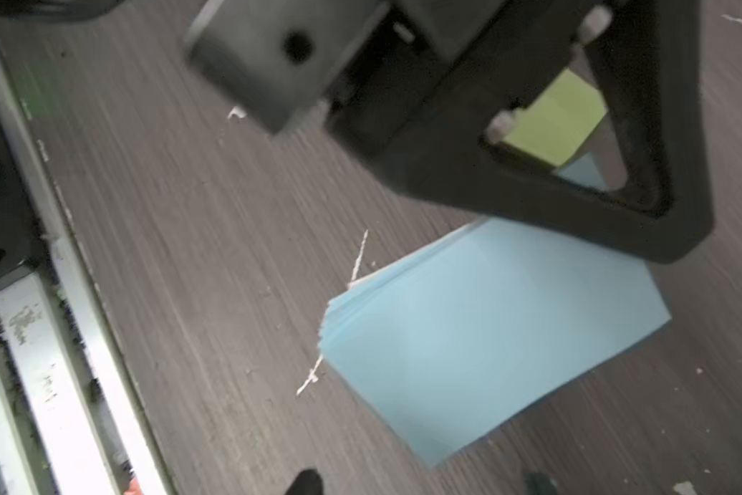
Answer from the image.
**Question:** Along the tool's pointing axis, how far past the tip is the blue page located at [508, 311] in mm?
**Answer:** 34 mm

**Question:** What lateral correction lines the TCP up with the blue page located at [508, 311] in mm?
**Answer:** Right by 19 mm

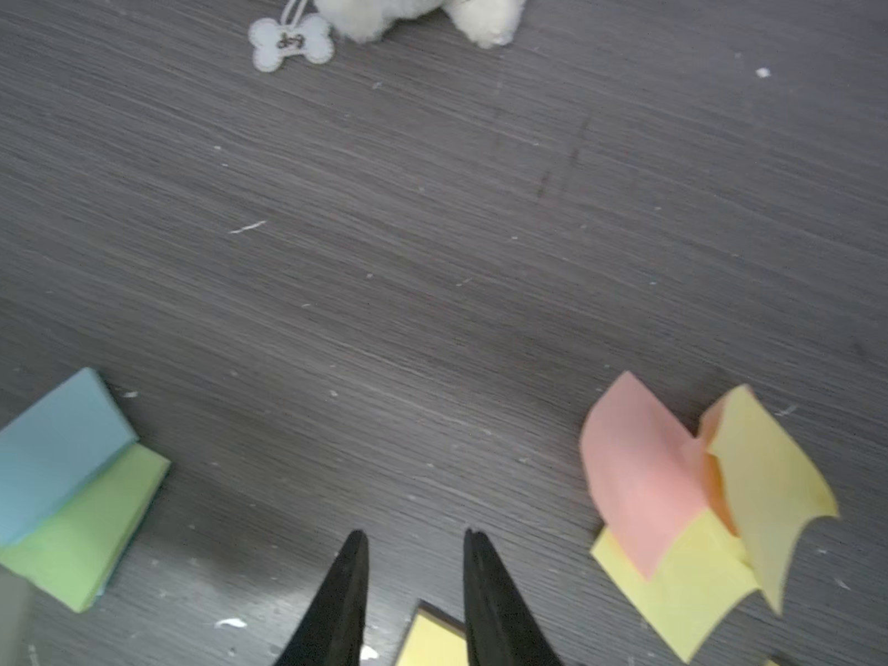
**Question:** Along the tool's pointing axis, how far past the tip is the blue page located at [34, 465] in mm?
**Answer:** 89 mm

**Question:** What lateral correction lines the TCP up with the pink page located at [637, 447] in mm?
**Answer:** Right by 117 mm

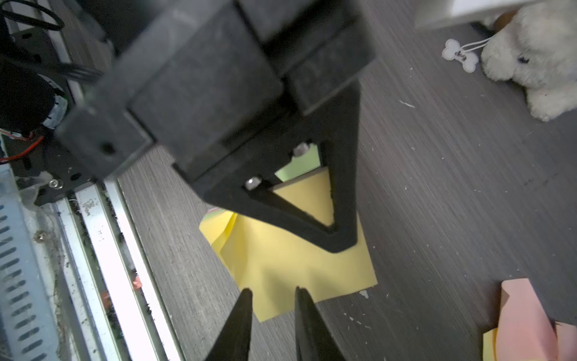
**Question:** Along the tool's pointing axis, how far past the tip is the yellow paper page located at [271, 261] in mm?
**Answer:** 19 mm

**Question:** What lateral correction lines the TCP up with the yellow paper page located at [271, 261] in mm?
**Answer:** Left by 4 mm

